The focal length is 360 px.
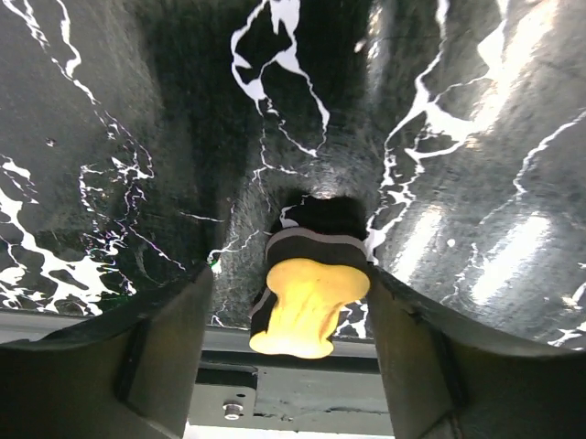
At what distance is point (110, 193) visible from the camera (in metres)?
0.125

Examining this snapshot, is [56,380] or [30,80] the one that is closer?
[56,380]

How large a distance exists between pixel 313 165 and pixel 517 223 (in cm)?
8.1

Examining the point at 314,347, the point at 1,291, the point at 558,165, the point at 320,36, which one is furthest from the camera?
the point at 1,291

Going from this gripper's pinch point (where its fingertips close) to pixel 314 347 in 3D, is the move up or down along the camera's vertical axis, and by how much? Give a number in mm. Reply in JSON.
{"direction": "down", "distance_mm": 32}

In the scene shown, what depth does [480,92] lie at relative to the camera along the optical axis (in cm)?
9.6

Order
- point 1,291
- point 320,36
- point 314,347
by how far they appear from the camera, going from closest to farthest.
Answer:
point 320,36, point 314,347, point 1,291

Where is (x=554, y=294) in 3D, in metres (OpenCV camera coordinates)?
(0.121, 0.034, 0.164)

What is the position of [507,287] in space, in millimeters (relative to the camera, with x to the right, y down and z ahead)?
(97, 29, 161)

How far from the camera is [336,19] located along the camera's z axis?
0.084m

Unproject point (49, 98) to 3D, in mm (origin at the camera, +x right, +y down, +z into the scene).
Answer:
(-69, -35, 99)

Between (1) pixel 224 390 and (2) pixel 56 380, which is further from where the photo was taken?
(1) pixel 224 390

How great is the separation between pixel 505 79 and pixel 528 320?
0.460ft

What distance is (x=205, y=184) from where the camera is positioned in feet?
0.396

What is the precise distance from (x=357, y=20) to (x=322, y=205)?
0.197 ft

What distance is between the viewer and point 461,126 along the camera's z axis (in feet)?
0.340

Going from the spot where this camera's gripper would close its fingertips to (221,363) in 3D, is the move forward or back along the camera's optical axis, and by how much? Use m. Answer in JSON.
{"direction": "forward", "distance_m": 0.074}

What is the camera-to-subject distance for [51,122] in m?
0.105

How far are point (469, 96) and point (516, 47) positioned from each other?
1.5cm

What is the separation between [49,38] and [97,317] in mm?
70

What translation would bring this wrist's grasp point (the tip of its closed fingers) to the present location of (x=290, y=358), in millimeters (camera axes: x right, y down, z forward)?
(0, 64, 70)

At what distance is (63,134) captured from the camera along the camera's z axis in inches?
4.24

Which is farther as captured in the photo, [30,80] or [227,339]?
[227,339]

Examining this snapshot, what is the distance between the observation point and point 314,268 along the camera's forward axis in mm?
120

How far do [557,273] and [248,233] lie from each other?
0.438ft

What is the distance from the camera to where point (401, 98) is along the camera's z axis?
9.8 centimetres

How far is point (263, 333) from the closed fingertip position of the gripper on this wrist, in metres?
0.029
